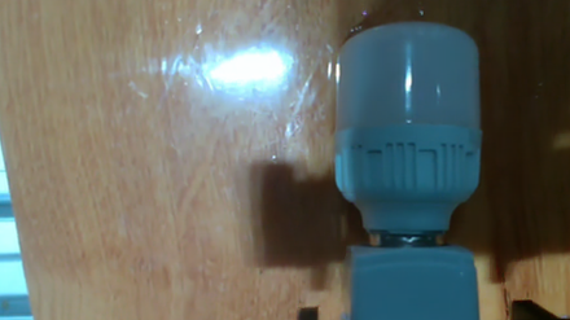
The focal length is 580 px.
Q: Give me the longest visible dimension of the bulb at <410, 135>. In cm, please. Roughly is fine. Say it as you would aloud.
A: seven centimetres
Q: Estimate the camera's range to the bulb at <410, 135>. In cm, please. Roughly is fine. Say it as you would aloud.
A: eighteen centimetres
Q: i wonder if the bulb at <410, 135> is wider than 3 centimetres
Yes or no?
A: yes
